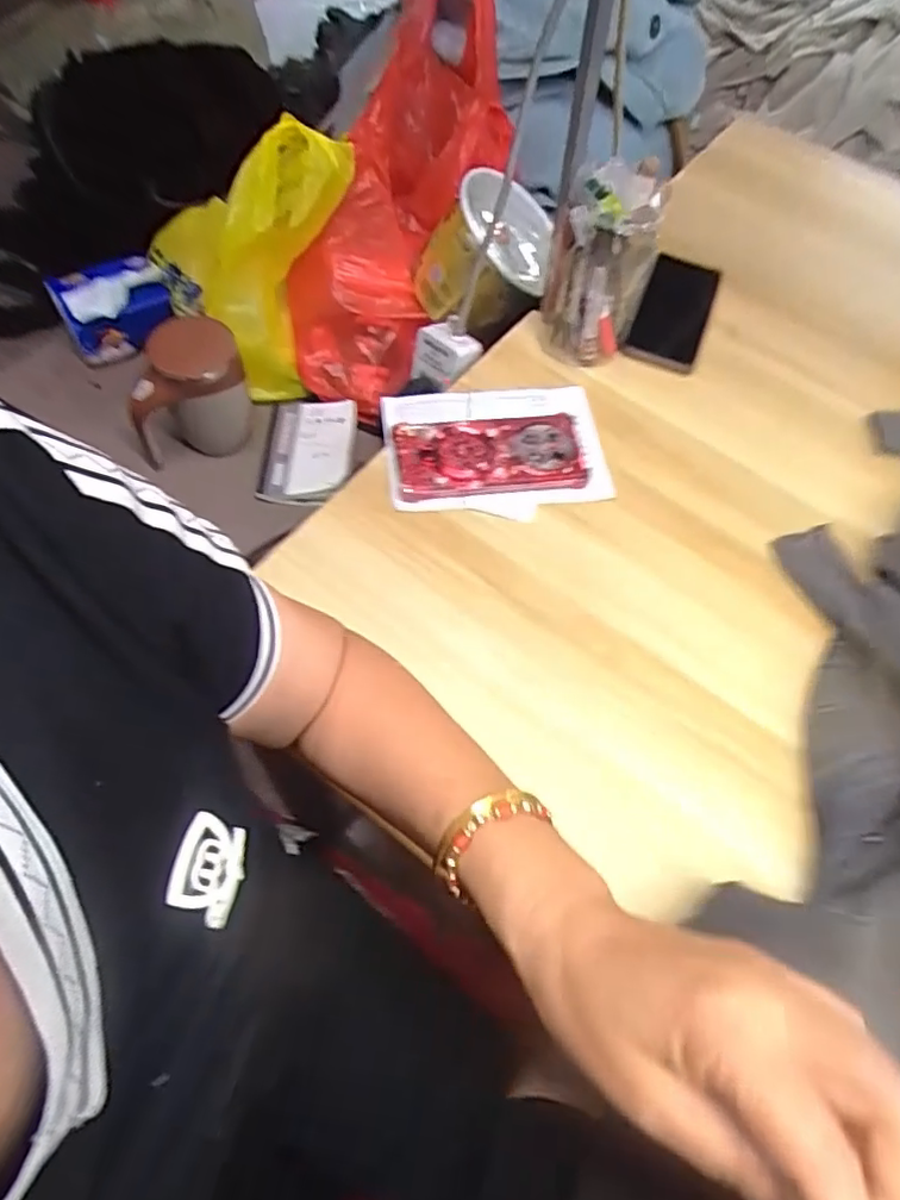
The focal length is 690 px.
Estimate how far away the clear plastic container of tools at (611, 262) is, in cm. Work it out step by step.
Opposite edges: (648, 161), (585, 366)
True span ≈ 19.5 cm
Apparent span = √((648 - 585)² + (366 - 161)²) = 214 px
Distance = focal length × true span / apparent span = 690 × 19.5 / 214 = 62.9 cm
